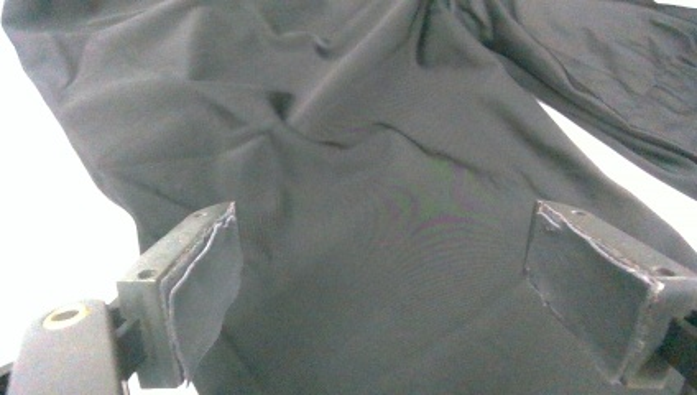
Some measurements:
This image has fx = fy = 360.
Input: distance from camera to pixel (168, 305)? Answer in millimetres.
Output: 65 millimetres.
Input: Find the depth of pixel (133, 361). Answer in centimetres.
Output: 6.2 centimetres.
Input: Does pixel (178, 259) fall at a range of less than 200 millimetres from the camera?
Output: Yes.
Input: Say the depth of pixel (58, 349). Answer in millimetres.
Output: 53 millimetres.
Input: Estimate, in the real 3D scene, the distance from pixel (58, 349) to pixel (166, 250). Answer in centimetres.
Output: 2.4 centimetres.
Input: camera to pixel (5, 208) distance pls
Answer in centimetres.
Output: 14.5 centimetres.
